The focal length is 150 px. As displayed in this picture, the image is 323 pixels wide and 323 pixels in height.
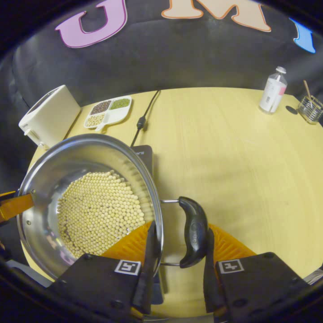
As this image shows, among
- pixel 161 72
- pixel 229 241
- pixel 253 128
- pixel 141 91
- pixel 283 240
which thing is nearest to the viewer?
pixel 229 241

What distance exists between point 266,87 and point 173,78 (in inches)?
12.57

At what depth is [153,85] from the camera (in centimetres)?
46.5

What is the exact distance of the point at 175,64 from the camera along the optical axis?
38.2 cm

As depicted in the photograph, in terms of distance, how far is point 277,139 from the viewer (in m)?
0.300

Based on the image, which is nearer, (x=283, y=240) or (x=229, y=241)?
(x=229, y=241)

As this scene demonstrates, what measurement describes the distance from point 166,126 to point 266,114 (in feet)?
1.112

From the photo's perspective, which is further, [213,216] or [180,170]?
[180,170]

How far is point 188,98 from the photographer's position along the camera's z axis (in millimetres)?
433

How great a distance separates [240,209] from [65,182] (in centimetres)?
35.1

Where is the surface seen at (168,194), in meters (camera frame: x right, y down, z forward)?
(0.014, 0.073, 0.270)

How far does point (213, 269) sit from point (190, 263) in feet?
0.152

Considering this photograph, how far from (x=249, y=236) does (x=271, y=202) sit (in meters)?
0.093

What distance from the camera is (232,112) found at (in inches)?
14.80

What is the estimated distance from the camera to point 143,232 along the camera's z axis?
11.9cm

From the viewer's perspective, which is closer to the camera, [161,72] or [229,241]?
[229,241]

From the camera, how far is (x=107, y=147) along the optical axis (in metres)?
0.191

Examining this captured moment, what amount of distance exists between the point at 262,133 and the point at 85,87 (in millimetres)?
614

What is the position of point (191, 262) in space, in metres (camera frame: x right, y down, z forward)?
(0.023, 0.098, 0.093)

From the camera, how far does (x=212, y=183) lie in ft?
0.882

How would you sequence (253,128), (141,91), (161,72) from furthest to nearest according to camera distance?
(141,91), (161,72), (253,128)

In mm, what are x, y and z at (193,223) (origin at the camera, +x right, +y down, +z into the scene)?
(27, 61, 112)

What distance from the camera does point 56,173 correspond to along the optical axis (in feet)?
0.744
